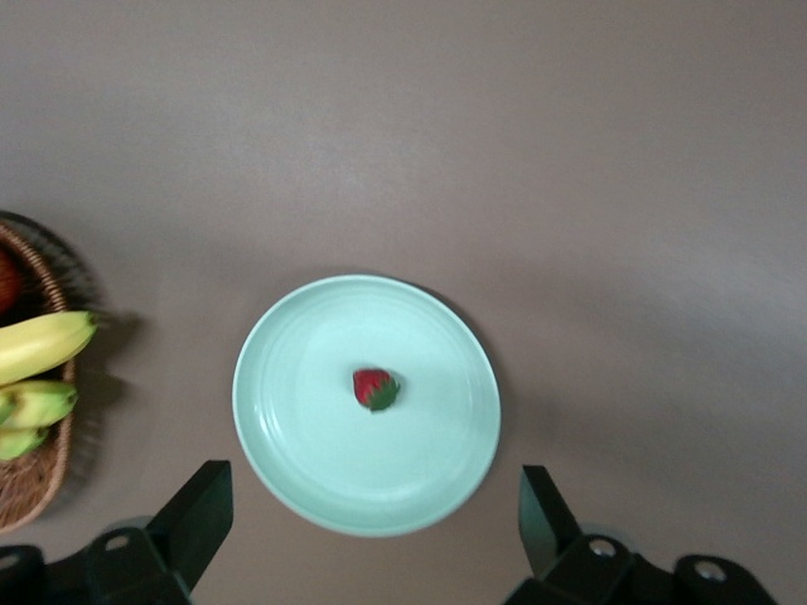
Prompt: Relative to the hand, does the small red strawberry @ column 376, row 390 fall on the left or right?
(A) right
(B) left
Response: (B) left

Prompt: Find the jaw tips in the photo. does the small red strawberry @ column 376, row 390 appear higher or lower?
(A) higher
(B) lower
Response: (A) higher

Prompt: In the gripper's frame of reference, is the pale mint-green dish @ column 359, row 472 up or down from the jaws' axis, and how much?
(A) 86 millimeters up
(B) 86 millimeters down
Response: (B) 86 millimeters down

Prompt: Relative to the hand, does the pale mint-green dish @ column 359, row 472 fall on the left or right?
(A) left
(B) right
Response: (A) left

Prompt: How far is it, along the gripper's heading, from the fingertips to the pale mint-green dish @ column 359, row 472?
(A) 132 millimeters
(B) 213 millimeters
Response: (B) 213 millimeters

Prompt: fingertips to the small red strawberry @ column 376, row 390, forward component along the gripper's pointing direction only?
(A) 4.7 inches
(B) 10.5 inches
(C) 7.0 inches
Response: (C) 7.0 inches

